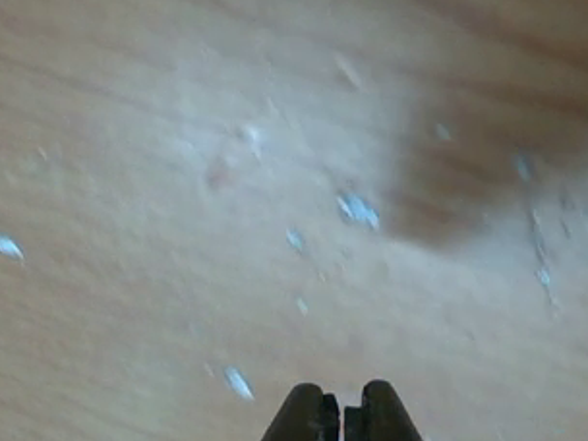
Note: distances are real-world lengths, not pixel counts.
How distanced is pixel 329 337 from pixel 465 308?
0.079 feet

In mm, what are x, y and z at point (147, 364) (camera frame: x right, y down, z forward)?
(-27, 26, 145)

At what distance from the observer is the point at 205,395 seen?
14.5cm

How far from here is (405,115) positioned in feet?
0.327

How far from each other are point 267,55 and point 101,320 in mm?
66

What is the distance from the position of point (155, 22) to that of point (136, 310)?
56mm

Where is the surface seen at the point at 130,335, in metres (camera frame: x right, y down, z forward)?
(-0.030, 0.021, 0.142)

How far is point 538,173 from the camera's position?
0.098 metres

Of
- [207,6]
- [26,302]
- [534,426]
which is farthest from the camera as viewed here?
[26,302]

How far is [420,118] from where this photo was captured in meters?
0.099

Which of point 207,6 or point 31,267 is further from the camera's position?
point 31,267

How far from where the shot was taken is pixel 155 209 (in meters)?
0.123

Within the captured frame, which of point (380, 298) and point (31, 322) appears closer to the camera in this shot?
point (380, 298)

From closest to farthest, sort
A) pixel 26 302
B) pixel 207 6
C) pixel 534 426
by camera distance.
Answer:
pixel 207 6 → pixel 534 426 → pixel 26 302

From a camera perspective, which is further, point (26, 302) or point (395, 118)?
point (26, 302)

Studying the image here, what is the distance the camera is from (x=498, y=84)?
9.3 cm

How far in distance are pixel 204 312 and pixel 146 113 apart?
38mm

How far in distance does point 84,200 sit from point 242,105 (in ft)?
0.119

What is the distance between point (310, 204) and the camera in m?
0.113

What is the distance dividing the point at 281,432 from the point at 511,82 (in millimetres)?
50

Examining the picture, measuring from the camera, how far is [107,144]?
0.389 feet

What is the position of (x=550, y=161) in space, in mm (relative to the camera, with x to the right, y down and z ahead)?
(33, -8, 97)

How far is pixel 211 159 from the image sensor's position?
114mm
